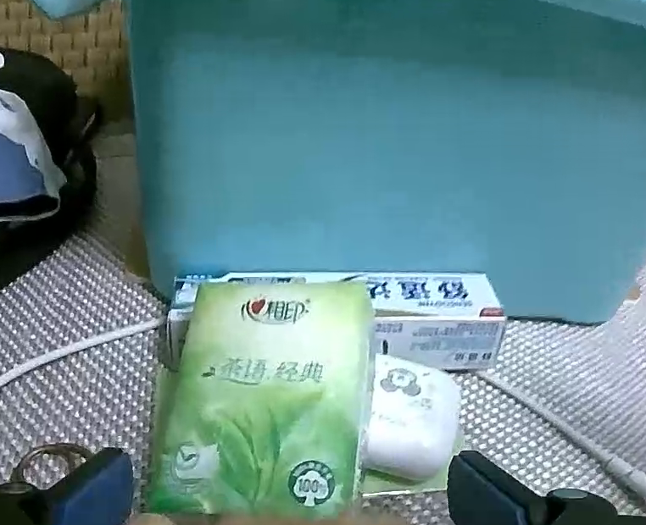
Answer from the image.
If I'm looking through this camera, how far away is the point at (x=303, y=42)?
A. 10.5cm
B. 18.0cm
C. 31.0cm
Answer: B
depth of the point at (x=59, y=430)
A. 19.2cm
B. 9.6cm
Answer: A
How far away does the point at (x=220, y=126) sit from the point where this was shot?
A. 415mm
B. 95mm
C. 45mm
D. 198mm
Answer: D
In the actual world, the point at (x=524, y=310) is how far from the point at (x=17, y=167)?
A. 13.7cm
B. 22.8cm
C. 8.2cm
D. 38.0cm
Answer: B
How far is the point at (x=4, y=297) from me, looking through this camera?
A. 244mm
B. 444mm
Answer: A
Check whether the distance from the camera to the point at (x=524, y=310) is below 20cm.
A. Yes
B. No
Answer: B
